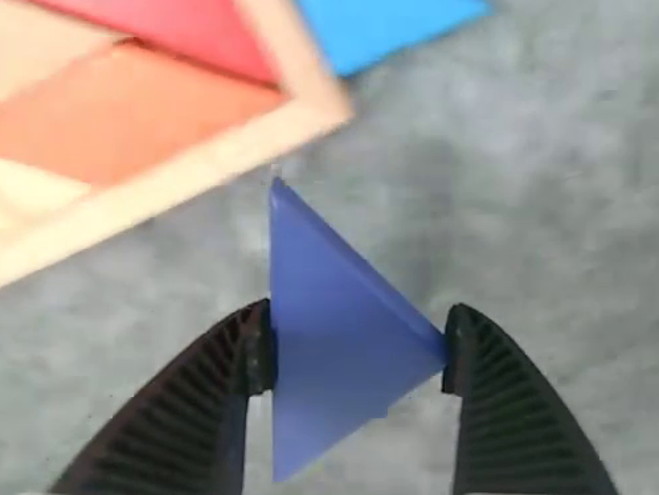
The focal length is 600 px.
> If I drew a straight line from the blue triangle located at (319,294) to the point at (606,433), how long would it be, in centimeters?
12.0cm
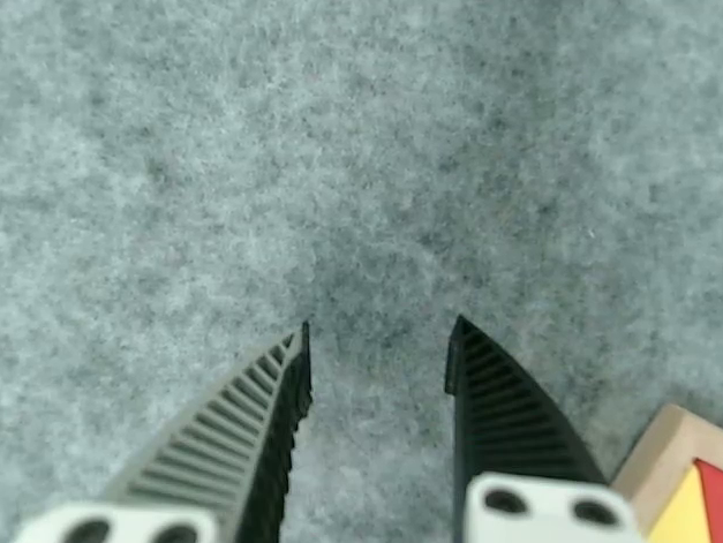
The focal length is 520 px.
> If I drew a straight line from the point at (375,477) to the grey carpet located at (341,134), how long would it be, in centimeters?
9.0cm
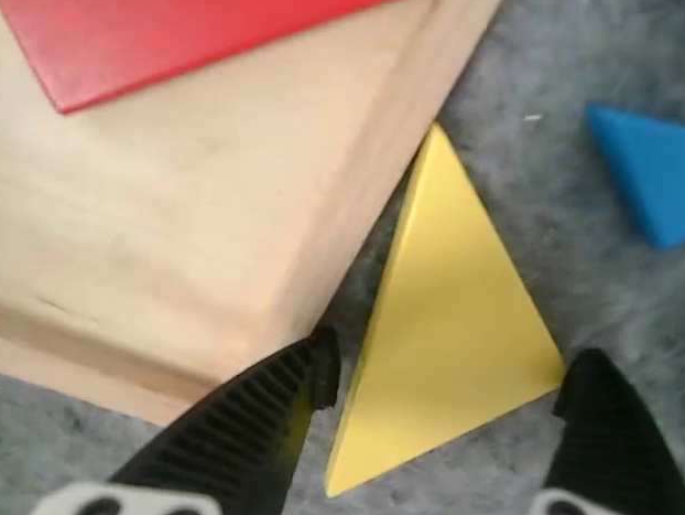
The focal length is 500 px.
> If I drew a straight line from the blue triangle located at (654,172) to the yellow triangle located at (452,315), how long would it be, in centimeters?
4.9cm
